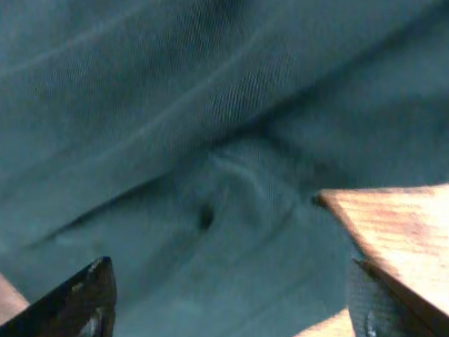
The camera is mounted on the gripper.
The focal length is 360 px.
### I need to line up with the fabric at pixel column 143, row 88. How far sideways? Roughly is fine.
left: 4 centimetres

### Robot, how far forward along the gripper's pointing direction is the fabric at pixel column 143, row 88 from your fingertips? Roughly is fine.
approx. 7 centimetres

### up or down in the cam view to aim at the fabric at pixel column 143, row 88
up

